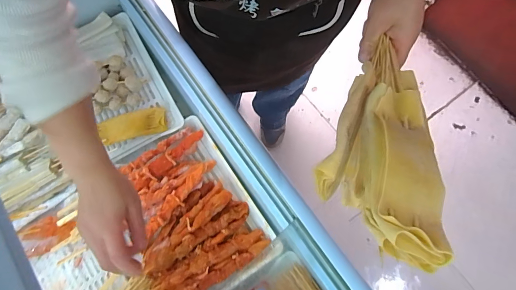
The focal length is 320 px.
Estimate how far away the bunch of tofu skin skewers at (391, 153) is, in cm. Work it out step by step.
Edges: (380, 36), (437, 269)
Actual span ≈ 21.4 cm
Span in pixels = √((437 - 380)² + (269 - 36)²) = 240 px
Depth = focal length × actual span / span in pixels = 320 × 21.4 / 240 = 28.5 cm
